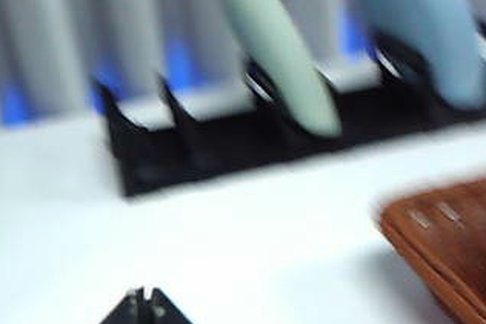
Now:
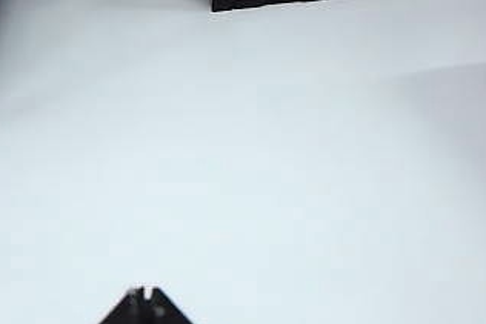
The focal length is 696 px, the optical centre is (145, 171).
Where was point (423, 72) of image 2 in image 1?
[296, 262]
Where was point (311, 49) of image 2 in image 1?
[207, 241]
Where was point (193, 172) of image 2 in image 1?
out of view
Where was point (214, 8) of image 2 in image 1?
[127, 193]
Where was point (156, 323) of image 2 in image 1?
on the gripper
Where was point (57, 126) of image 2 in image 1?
out of view
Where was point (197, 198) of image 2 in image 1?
out of view
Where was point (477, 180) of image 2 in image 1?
out of view
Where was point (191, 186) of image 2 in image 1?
out of view
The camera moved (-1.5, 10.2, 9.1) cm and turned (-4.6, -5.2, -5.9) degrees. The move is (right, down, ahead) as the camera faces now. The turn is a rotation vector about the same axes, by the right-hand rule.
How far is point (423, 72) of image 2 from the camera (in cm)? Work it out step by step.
In image 1: (296, 262)
Lens distortion: small
Without the rotation = (296, 262) rotated by (4.6, 5.2, 5.9) degrees = (354, 226)
Disparity in y = 226 - 72 = 154 px
Pixels from centre = 226 - 171 = 55 px
Depth = (focal length * move down - pixels from centre * move ahead) / disparity = (696 * 10.2 - 55 * 9.1) / 154 = (7099.2 - 500.5) / 154 = 6598.7 / 154 = 42.8 cm
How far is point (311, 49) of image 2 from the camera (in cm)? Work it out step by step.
In image 1: (207, 241)
Lens distortion: small
Without the rotation = (207, 241) rotated by (4.6, 5.2, 5.9) degrees = (266, 195)
Disparity in y = 195 - 49 = 146 px
Pixels from centre = 195 - 171 = 24 px
Depth = (focal length * move down - pixels from centre * move ahead) / disparity = (696 * 10.2 - 24 * 9.1) / 146 = (7099.2 - 218.4) / 146 = 6880.8 / 146 = 47.1 cm
